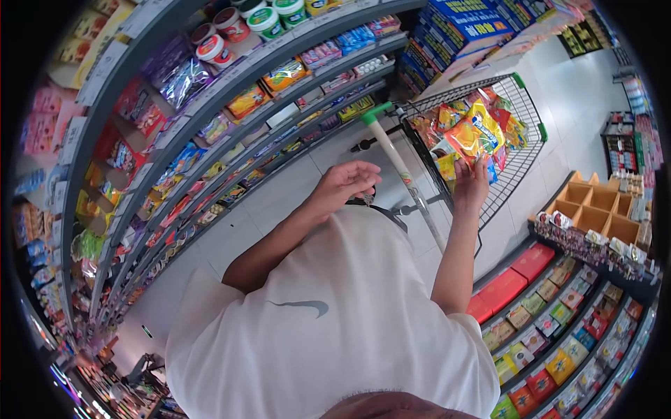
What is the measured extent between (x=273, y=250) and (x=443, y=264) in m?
0.333

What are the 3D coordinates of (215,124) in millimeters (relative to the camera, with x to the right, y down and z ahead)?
(-359, -269, 508)

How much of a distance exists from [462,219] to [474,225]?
30mm

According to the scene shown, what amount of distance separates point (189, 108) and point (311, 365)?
1.512 ft

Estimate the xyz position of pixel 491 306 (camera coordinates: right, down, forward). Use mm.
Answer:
(1048, 614, 1110)

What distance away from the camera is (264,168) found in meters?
1.186

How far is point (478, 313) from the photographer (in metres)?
1.129

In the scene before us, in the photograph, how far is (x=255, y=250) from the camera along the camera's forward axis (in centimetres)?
35.2

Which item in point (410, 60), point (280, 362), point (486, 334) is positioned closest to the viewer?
point (280, 362)

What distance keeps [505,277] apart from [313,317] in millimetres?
1677

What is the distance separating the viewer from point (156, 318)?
1.672 m

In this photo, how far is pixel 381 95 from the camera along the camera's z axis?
1144 mm

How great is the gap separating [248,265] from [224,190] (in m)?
0.838

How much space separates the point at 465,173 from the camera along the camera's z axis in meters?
0.412

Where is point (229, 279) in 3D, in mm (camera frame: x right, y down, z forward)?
(-201, 115, 348)

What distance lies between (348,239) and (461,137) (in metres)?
0.317

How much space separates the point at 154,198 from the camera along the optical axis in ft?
1.772

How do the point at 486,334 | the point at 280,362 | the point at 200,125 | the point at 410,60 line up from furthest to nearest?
the point at 486,334 > the point at 410,60 > the point at 200,125 > the point at 280,362

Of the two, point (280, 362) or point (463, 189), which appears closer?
point (280, 362)

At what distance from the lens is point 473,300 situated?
126.5 centimetres

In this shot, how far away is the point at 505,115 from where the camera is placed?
0.638 m

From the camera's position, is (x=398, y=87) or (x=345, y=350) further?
(x=398, y=87)
